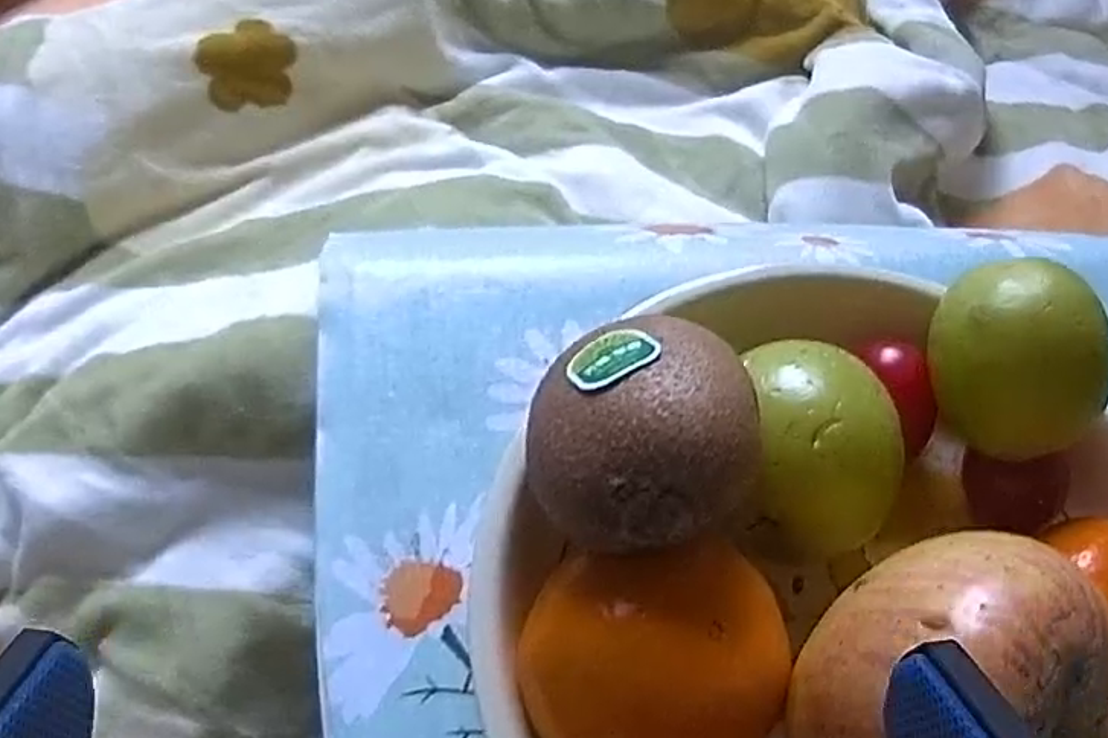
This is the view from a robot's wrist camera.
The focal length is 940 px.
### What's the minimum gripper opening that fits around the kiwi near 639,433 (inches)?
1.8

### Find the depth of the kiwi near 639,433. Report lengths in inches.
6.8

